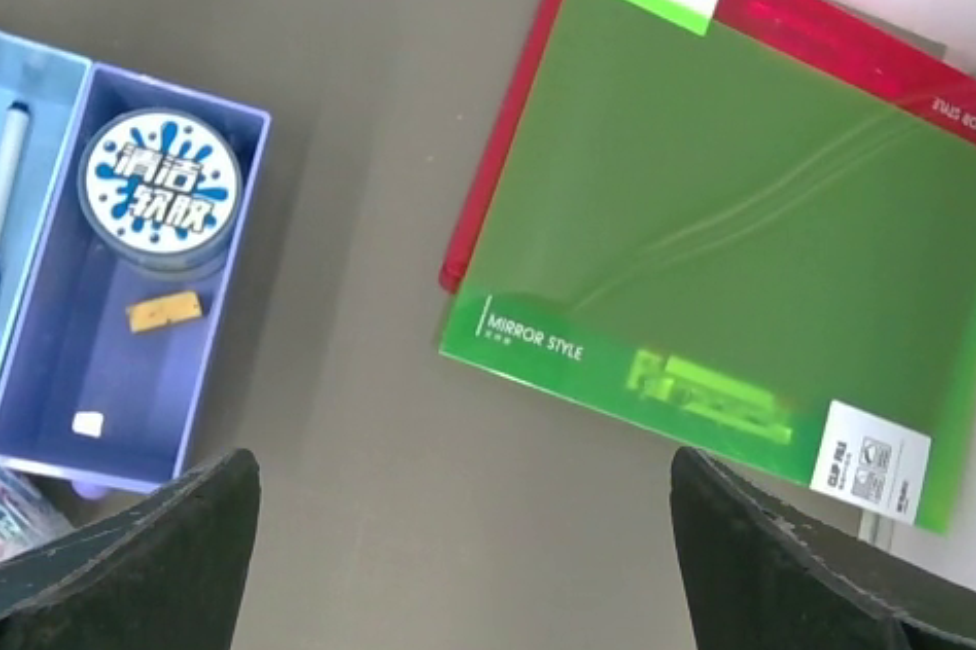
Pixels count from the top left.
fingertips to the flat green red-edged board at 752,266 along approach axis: 25.3 centimeters
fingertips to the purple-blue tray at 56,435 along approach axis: 13.0 centimeters
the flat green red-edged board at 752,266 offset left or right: 15.8 centimeters right
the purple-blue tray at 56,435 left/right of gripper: left
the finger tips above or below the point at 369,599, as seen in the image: above
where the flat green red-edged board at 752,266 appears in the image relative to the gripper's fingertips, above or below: above
